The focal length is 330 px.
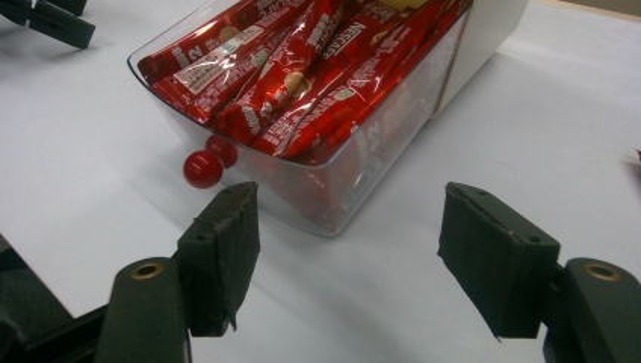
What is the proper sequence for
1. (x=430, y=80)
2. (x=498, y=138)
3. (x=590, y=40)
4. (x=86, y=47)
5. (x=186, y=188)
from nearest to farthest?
(x=430, y=80)
(x=186, y=188)
(x=498, y=138)
(x=86, y=47)
(x=590, y=40)

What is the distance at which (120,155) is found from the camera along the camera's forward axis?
200 millimetres

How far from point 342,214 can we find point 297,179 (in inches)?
1.45

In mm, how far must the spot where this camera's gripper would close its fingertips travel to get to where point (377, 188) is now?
75

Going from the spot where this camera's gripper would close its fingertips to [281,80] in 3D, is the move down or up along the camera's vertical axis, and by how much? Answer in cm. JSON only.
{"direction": "up", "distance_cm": 5.5}

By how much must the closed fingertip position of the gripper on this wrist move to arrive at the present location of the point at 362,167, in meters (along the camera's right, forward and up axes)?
(0.009, 0.026, 0.013)

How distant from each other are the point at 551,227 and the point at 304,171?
138 mm

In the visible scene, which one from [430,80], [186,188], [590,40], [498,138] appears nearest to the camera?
[430,80]

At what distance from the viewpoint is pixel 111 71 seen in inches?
10.37

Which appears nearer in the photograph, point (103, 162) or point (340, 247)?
point (340, 247)

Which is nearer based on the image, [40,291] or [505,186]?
[40,291]

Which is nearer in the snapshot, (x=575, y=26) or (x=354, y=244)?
(x=354, y=244)

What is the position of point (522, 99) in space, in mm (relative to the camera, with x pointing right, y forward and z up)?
(151, 244, 61)

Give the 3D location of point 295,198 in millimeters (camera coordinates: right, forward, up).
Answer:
(-10, 136, -7)

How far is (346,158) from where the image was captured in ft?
0.40

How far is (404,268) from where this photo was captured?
0.499 ft

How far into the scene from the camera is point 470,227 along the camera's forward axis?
0.08 m

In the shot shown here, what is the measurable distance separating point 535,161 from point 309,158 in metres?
0.15

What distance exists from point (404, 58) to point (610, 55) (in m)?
0.26

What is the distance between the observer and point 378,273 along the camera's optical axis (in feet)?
0.49

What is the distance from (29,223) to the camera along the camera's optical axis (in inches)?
6.55

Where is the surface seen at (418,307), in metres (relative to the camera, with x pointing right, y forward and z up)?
(0.042, 0.140, -0.054)

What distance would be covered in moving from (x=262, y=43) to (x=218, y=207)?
0.405 feet

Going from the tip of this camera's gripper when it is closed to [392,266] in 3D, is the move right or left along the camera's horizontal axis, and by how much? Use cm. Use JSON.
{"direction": "right", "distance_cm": 2.5}

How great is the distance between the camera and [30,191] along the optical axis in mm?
180

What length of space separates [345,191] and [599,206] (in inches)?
5.81

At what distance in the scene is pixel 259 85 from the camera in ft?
0.52
